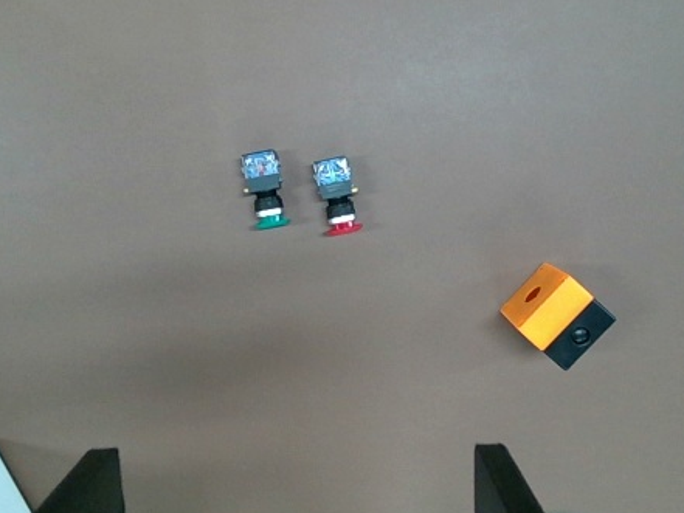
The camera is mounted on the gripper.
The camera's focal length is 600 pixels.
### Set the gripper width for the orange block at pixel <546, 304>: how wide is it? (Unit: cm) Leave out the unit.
6.9

